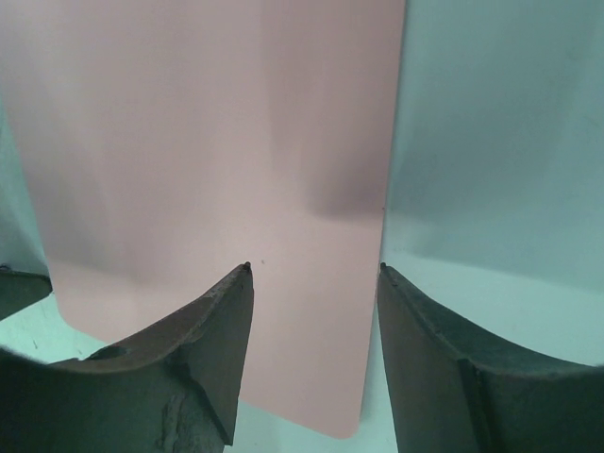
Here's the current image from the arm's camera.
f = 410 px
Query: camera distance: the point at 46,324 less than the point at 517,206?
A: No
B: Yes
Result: A
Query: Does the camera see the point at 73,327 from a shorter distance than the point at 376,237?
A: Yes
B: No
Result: B
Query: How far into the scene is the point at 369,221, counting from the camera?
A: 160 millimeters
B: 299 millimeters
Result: A
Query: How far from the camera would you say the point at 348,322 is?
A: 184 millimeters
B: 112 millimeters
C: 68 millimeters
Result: A
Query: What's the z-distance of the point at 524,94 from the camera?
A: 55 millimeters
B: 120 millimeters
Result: B
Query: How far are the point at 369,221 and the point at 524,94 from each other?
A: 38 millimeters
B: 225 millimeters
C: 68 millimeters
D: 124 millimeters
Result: C
